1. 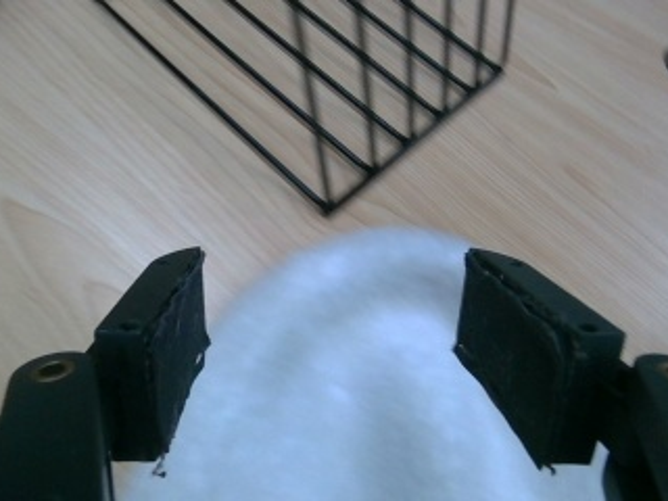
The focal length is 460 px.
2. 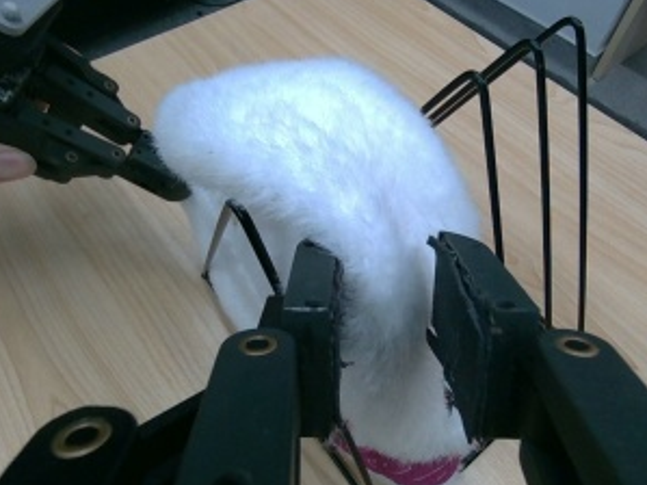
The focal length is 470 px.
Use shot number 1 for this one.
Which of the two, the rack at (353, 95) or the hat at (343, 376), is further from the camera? rack
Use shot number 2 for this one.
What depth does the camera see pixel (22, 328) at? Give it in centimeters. 30.5
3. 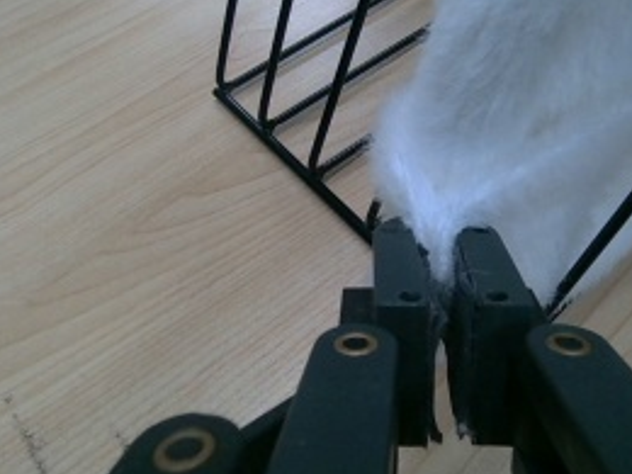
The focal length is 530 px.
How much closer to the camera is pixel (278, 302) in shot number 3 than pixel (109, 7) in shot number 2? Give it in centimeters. 126.1
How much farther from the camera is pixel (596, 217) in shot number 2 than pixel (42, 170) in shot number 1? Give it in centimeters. 15.0
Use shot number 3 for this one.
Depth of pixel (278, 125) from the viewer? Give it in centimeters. 21.5
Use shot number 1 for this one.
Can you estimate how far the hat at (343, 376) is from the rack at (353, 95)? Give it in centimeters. 15.1
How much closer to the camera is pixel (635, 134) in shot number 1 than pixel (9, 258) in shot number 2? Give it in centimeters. 4.4
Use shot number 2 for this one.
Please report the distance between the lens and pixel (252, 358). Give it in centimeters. 6.7
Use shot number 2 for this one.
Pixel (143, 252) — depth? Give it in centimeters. 33.2
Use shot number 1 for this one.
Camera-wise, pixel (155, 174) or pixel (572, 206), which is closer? pixel (155, 174)
